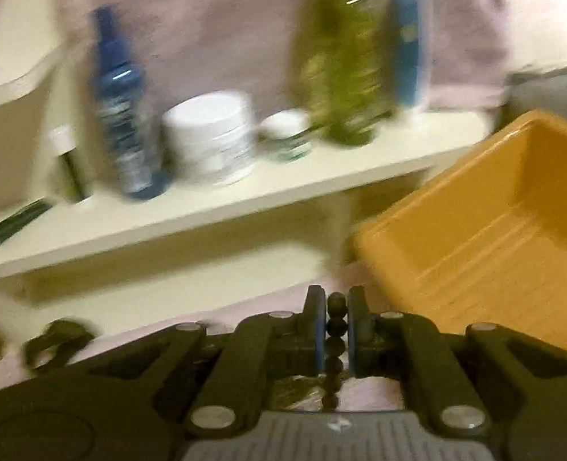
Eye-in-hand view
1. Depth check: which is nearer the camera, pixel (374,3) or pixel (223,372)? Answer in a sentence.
Checking pixel (374,3) against pixel (223,372), the one with less depth is pixel (223,372).
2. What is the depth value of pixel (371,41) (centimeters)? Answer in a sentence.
In this image, the depth of pixel (371,41) is roughly 30.9 cm.
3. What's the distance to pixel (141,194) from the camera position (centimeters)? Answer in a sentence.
Relative to the camera, pixel (141,194) sits at a depth of 32.0 cm.
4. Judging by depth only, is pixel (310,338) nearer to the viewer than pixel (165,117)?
yes
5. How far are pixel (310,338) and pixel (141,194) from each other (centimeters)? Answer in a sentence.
The actual distance between pixel (310,338) and pixel (141,194) is close to 25.5 cm.
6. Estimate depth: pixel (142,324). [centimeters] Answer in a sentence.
From the lens, pixel (142,324) is about 35.5 cm away.
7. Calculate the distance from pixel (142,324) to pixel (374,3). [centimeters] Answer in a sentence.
The segment joining pixel (142,324) and pixel (374,3) has a length of 34.3 cm.
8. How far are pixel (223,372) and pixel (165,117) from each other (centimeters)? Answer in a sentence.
Pixel (165,117) lies at a distance from pixel (223,372) of about 28.1 cm.
